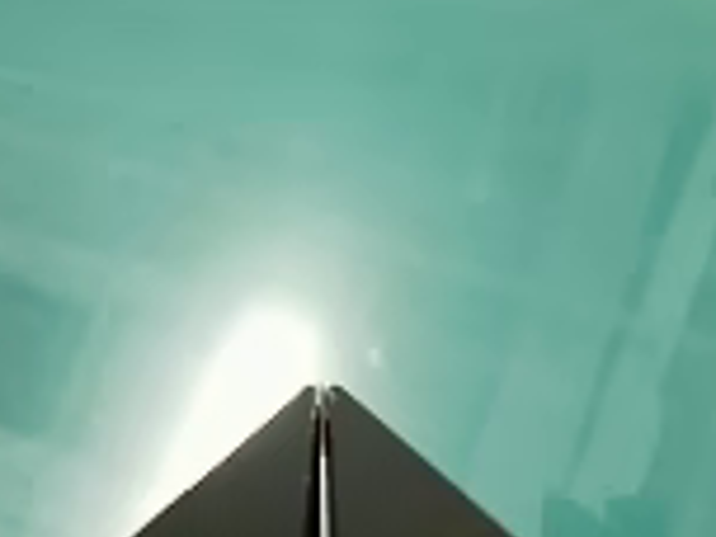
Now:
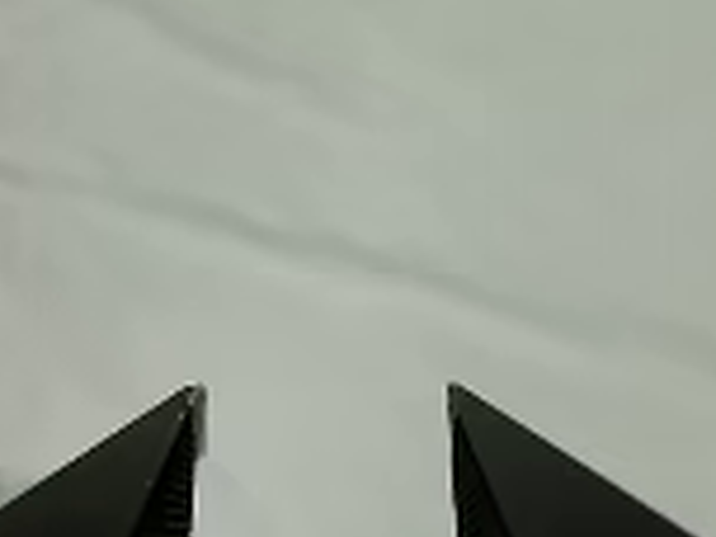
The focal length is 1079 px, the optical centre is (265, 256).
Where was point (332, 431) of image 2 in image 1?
out of view
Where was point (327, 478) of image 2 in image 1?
out of view
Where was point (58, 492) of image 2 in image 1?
on the gripper
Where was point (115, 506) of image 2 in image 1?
on the gripper
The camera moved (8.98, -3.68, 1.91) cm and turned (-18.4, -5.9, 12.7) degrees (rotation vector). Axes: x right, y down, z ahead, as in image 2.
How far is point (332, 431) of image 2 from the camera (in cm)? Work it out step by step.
Same point in image 1: out of view, so can't triangulate
Depth by eye ≈ 37.2 cm
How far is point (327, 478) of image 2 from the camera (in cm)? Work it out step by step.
Same point in image 1: out of view, so can't triangulate
Depth by eye ≈ 37.6 cm
